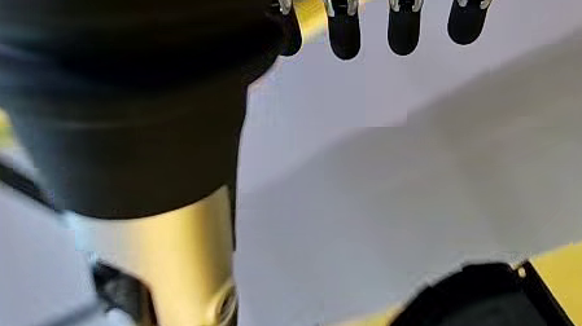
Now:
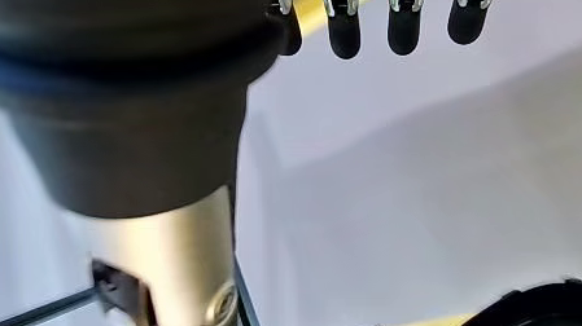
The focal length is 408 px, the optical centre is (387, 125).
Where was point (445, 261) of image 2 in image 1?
[394, 283]
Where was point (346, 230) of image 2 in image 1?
[298, 269]
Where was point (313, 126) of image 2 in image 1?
[252, 172]
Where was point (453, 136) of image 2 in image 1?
[386, 165]
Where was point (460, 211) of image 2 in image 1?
[402, 234]
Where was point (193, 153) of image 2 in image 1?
on the gripper
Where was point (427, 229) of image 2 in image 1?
[374, 256]
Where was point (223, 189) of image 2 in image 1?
on the gripper
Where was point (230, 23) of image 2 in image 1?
on the gripper
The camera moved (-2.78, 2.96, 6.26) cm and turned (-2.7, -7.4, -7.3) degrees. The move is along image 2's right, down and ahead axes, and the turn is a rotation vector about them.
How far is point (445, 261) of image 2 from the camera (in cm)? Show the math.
In image 1: (394, 283)
Lens distortion: small
Without the rotation = (394, 283) rotated by (2.7, 7.4, 7.3) degrees = (428, 265)
Disparity in x = 428 - 445 = -17 px
Pixels from centre = 428 - 387 = 41 px
Depth = (focal length × move right - pixels from centre × move ahead) / disparity = (408 × (-2.78) - 41 × 6.26) / (-17) = (-1134.24 - 256.66) / (-17) = -1390.9 / (-17) = 81.8 cm
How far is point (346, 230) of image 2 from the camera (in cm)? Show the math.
In image 1: (298, 269)
Lens distortion: small
Without the rotation = (298, 269) rotated by (2.7, 7.4, 7.3) degrees = (337, 236)
Disparity in x = 337 - 346 = -9 px, too small to triangulate
Depth by eye ≈ 91.6 cm
